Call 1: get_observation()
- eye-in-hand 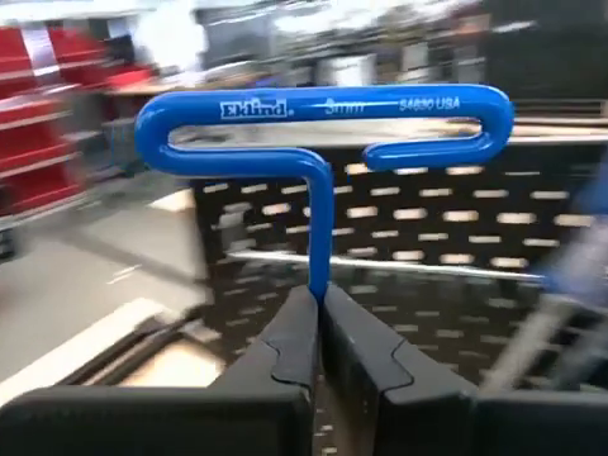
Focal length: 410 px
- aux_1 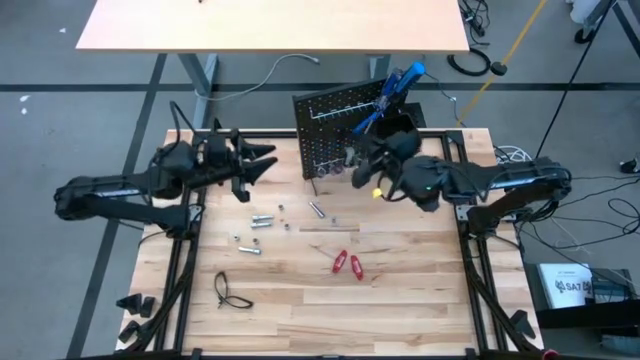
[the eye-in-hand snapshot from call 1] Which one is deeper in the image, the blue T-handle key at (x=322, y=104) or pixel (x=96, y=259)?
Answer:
pixel (x=96, y=259)
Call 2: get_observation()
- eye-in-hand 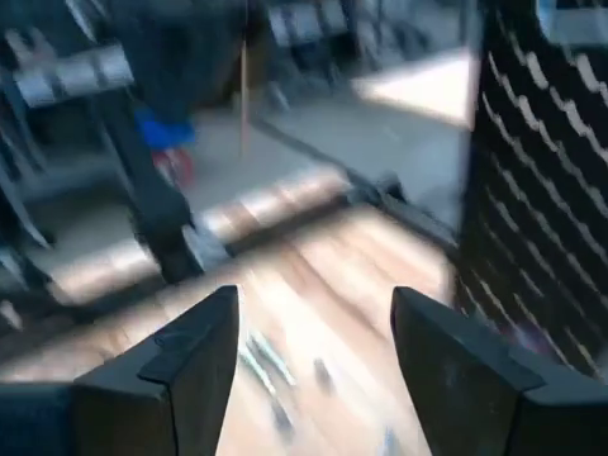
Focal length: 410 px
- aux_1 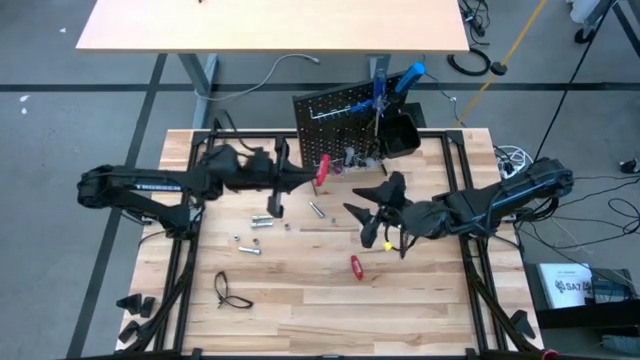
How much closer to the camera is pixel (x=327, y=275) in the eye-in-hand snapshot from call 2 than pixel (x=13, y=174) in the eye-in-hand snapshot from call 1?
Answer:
228 cm
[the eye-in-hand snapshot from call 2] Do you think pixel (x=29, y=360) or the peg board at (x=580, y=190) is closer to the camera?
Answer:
the peg board at (x=580, y=190)
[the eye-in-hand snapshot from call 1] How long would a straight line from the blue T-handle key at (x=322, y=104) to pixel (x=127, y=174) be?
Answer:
416 cm
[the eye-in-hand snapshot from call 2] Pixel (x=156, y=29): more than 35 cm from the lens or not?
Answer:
no
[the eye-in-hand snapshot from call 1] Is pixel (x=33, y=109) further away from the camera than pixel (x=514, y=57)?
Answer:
yes
